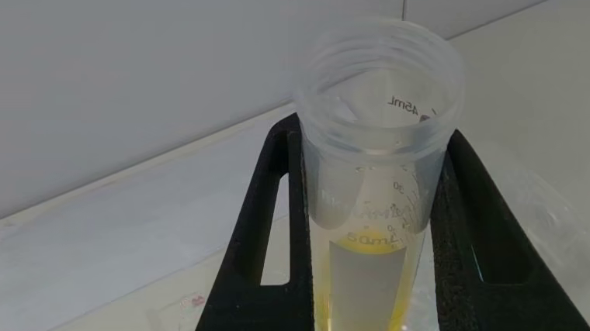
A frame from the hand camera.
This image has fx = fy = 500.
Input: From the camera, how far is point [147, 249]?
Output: Maybe 38.1 cm.
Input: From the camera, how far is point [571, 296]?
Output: Maybe 33.1 cm.
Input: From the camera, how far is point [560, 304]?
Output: Maybe 7.2 cm.
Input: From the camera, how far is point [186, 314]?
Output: Maybe 34.7 cm.
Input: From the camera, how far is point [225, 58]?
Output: Maybe 41.2 cm.
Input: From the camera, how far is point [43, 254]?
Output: Maybe 38.5 cm.
